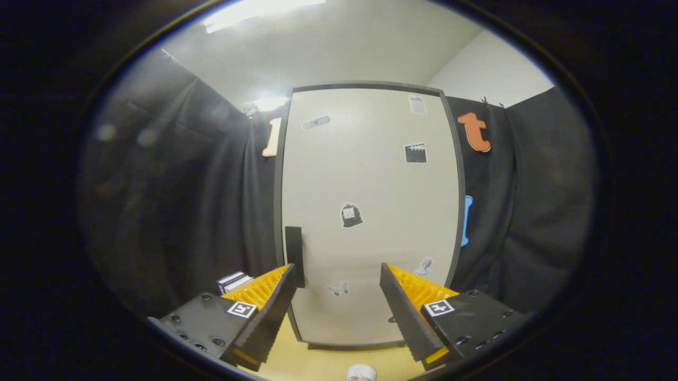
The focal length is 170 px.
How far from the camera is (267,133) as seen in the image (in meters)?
0.998

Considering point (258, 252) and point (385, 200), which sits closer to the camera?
point (385, 200)

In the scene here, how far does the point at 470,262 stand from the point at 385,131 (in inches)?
39.70

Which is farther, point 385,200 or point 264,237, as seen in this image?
point 264,237

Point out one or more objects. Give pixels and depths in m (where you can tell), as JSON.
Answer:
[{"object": "black handle", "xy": [294, 255], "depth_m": 0.293}, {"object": "yellow floor", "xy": [318, 365]}, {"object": "white shoe", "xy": [361, 372]}, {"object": "tall white cabinet", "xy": [371, 211], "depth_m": 0.304}]

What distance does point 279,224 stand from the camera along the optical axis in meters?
0.310

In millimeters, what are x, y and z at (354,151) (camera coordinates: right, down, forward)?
(19, -97, 308)

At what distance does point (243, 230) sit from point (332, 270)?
0.842 metres

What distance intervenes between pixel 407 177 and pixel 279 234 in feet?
0.878

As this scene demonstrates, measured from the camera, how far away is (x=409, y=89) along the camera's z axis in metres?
0.308

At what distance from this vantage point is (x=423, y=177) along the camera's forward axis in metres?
0.301

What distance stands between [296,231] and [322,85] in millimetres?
368

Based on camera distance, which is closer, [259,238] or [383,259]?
[383,259]

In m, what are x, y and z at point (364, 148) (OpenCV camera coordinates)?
(0.038, -0.104, 0.308)

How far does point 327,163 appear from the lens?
31.0cm

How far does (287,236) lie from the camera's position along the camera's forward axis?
29.7cm

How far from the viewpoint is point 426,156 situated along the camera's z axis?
0.991 feet

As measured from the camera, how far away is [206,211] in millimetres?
729
